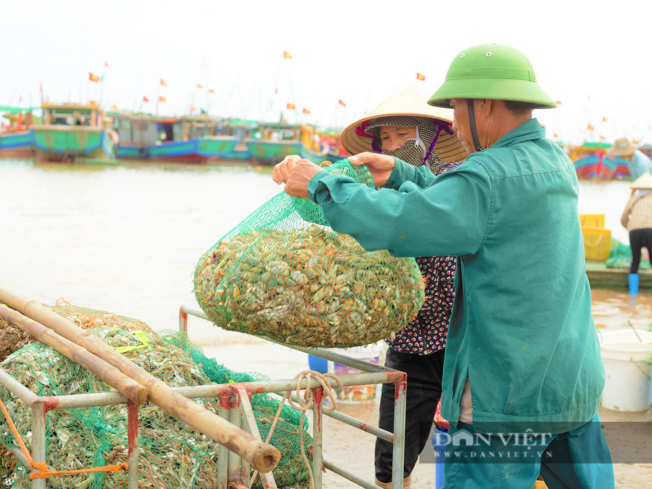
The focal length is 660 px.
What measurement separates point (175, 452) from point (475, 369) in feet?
3.48

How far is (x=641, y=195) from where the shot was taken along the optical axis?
933cm

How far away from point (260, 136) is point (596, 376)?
55503 mm

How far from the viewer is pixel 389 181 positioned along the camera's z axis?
7.80 feet

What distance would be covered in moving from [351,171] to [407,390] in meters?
1.06

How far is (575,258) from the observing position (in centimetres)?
183

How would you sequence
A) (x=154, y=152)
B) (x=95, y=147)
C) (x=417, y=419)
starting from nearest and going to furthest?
(x=417, y=419), (x=95, y=147), (x=154, y=152)

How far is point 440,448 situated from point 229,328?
142 centimetres

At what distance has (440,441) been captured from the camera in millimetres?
2992

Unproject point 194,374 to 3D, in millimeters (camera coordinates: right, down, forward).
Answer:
(-493, 484, 2457)

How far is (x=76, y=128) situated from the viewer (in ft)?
147

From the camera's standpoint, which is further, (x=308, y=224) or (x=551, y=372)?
(x=308, y=224)

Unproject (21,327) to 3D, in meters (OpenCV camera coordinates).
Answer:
(-1.13, 0.31, 2.44)

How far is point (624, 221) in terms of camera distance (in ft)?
31.3

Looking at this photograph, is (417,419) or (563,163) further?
(417,419)

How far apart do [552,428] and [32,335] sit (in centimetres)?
177

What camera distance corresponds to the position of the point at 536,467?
6.19ft

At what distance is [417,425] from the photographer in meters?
2.80

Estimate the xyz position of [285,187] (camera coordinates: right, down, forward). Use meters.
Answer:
(-0.12, -0.17, 1.99)

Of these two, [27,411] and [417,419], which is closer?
[27,411]

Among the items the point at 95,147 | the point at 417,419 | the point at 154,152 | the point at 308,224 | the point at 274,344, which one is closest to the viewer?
the point at 308,224

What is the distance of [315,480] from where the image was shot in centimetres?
220

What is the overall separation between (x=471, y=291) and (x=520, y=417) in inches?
14.5
